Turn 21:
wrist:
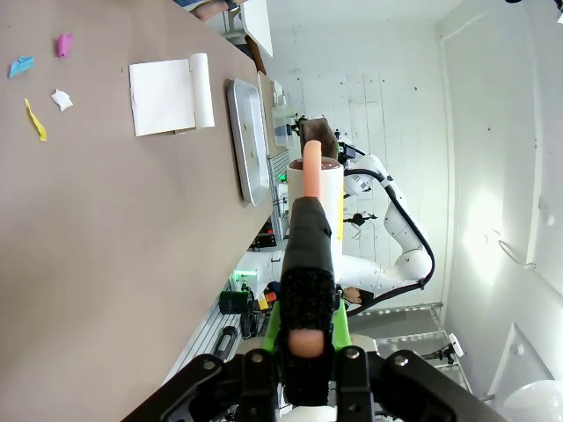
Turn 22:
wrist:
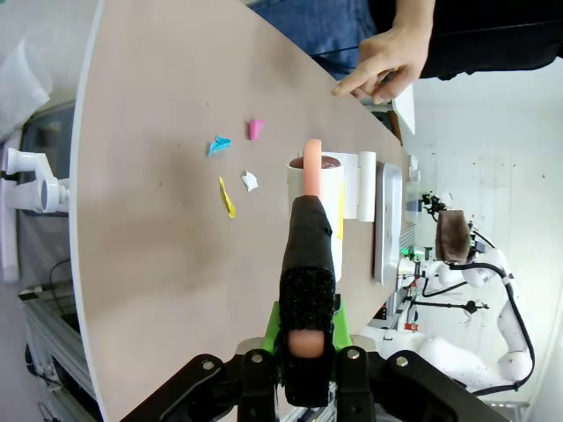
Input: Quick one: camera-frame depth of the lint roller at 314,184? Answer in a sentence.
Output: Measured from the camera, the lint roller at 314,184 is 0.17 metres away.
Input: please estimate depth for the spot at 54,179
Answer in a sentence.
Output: As far as I can tell, the spot at 54,179 is 0.29 metres from the camera.
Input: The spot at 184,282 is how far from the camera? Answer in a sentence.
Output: In camera coordinates, the spot at 184,282 has a depth of 0.28 metres.
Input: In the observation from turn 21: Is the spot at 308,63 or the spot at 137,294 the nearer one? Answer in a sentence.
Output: Of the spot at 308,63 and the spot at 137,294, the shallower in depth is the spot at 137,294.
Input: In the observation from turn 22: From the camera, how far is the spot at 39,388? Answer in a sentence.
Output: The camera sees the spot at 39,388 at a depth of 0.70 metres.
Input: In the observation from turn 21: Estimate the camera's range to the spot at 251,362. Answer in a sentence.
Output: Along the camera's viewing axis, the spot at 251,362 is 0.10 metres out.
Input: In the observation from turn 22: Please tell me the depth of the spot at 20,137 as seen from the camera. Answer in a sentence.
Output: The distance from the camera to the spot at 20,137 is 0.69 metres.
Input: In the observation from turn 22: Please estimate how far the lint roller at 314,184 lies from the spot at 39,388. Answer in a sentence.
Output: The lint roller at 314,184 and the spot at 39,388 sit about 1.11 metres from each other.
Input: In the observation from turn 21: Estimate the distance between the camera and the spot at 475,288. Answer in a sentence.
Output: The estimated depth of the spot at 475,288 from the camera is 3.07 metres.
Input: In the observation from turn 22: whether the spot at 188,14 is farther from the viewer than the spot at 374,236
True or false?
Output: false
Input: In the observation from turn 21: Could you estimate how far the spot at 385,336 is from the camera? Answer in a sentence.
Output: Relative to the camera, the spot at 385,336 sits at a depth of 3.82 metres.
